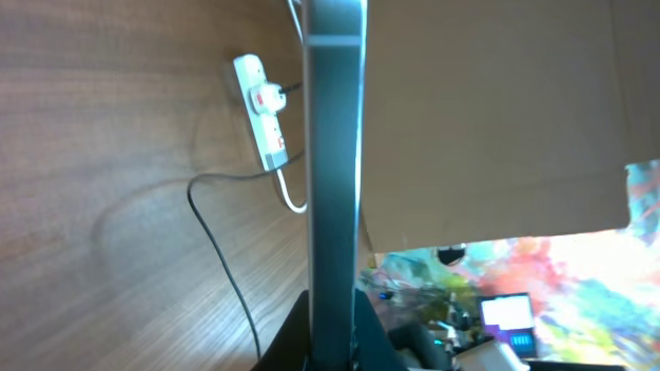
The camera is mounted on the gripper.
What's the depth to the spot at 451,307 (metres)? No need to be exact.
roughly 2.28 metres
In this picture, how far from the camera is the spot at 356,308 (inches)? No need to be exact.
roughly 3 inches
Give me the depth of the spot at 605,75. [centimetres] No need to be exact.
roughly 75 centimetres
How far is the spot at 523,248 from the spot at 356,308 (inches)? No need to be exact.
roughly 102 inches
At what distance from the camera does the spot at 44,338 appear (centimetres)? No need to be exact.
roughly 29 centimetres
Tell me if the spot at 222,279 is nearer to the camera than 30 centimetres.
no
